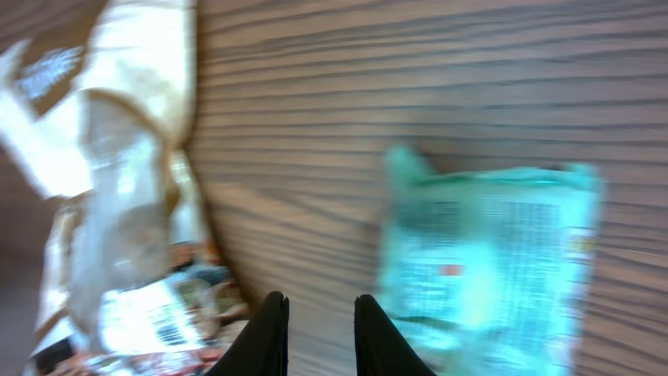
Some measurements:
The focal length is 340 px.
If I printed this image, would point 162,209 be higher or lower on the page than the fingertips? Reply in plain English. In the image, point 162,209 appears higher than the fingertips.
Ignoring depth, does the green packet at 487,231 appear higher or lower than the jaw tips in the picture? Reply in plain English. The green packet at 487,231 is higher in the picture.
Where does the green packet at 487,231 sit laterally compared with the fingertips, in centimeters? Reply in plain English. The off-center distance of the green packet at 487,231 from the gripper centerline is 5.8 centimeters right.
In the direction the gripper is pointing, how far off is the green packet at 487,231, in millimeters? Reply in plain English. Counting only the direction the gripper points, the green packet at 487,231 is ahead of the jaw tips by 36 millimeters.
